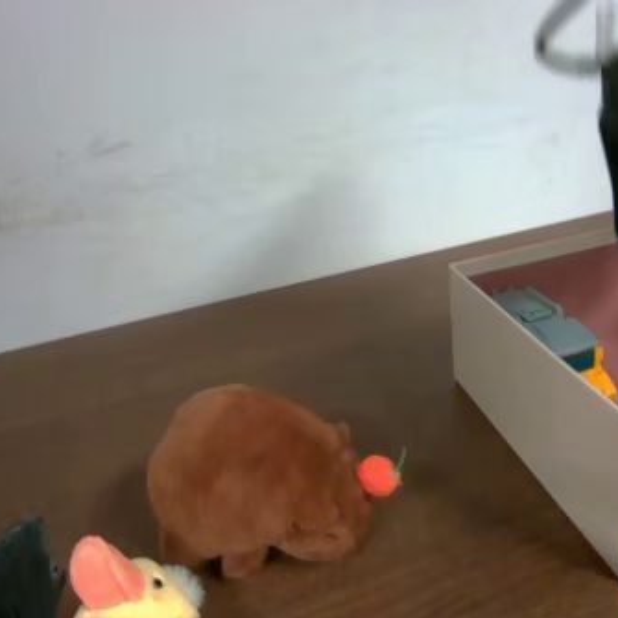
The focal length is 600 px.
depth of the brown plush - 0.283 m
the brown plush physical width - 0.104 m
